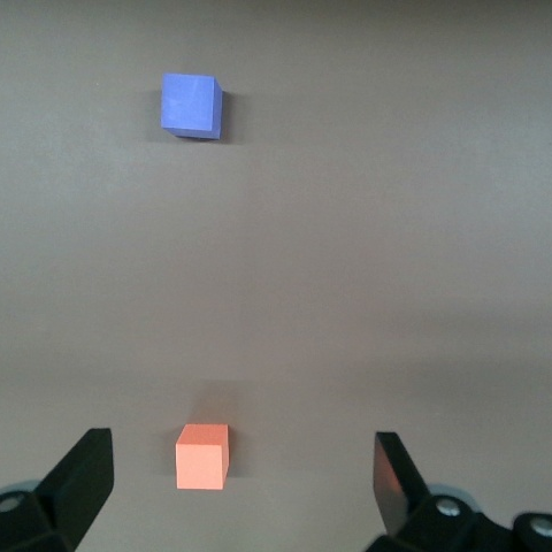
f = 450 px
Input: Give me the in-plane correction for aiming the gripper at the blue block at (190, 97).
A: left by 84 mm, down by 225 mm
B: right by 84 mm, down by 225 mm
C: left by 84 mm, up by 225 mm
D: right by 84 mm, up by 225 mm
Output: C: left by 84 mm, up by 225 mm
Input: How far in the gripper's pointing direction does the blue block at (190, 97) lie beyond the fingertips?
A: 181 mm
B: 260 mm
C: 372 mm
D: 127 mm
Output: C: 372 mm
